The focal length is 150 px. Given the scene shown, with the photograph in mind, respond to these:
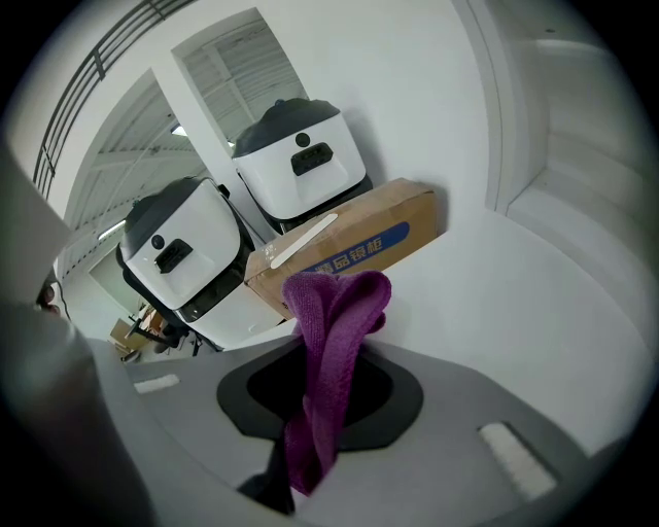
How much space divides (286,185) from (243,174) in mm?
222

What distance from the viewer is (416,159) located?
46.2cm

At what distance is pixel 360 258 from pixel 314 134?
0.478 metres

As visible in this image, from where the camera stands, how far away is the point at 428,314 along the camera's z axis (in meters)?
0.098

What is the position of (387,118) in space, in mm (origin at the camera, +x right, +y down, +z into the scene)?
(229, -533, 453)

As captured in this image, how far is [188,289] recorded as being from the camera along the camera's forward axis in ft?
1.649

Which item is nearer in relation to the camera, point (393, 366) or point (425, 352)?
point (393, 366)

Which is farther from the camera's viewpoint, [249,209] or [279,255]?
[249,209]

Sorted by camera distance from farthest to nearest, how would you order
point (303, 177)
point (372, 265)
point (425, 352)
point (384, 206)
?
point (303, 177), point (372, 265), point (384, 206), point (425, 352)

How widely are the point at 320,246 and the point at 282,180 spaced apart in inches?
13.04

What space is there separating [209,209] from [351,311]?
679 millimetres

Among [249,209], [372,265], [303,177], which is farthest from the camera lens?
[249,209]

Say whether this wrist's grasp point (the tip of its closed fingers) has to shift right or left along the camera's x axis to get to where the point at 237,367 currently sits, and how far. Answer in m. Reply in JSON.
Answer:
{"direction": "left", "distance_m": 0.034}

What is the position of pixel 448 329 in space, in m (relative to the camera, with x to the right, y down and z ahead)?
(0.082, 0.049, 0.085)

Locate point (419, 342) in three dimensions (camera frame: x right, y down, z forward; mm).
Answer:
(62, 57, 88)

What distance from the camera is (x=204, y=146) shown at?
0.843 metres

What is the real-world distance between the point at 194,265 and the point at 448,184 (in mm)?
946

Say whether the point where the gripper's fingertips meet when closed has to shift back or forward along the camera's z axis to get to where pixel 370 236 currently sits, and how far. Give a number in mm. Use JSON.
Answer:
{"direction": "forward", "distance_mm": 294}

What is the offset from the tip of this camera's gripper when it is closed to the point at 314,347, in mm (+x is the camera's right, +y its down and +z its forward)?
(-1, -1, -24)

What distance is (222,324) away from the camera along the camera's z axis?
62.1cm

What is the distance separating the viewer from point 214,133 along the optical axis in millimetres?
822

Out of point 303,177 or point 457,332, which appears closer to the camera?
point 457,332

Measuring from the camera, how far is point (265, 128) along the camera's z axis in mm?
426

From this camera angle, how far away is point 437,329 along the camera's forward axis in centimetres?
8.8

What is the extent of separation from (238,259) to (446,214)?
0.833 meters

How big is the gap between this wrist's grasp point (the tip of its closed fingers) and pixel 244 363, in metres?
0.057

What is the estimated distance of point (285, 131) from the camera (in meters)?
0.445
